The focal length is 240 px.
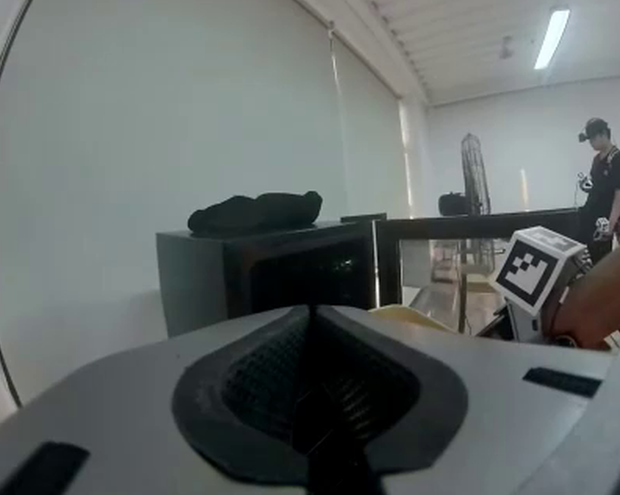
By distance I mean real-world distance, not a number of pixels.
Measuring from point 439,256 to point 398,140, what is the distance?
2370mm

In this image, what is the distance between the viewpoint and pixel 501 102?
2.24 m

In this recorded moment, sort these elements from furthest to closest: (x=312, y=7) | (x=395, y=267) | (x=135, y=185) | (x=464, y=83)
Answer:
(x=464, y=83) > (x=312, y=7) > (x=135, y=185) > (x=395, y=267)

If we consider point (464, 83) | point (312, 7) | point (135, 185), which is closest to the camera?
point (135, 185)

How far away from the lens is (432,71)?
2167 millimetres

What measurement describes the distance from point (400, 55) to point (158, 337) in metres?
2.81

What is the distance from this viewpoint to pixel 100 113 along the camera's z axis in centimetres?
47.6

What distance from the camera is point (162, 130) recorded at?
2.079ft

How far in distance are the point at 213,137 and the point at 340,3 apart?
4.751ft

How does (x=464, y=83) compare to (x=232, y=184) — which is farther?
(x=464, y=83)

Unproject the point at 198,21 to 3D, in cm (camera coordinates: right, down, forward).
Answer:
(-46.8, -87.4, 61.7)

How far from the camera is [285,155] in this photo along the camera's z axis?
1.09 meters

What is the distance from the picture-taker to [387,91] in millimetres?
2117

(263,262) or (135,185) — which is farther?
(135,185)

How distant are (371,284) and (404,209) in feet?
7.33

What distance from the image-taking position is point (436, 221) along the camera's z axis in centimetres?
41.3

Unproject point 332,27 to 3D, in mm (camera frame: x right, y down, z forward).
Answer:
(168, -1610, 1264)

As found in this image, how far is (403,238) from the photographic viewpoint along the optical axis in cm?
46.9

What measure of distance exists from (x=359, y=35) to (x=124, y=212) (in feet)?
6.74

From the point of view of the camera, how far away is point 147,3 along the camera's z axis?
45.4 cm

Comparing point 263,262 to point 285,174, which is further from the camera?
point 285,174

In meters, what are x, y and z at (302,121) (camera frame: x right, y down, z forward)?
(-0.041, -0.683, 1.162)

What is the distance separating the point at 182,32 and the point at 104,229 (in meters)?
0.76
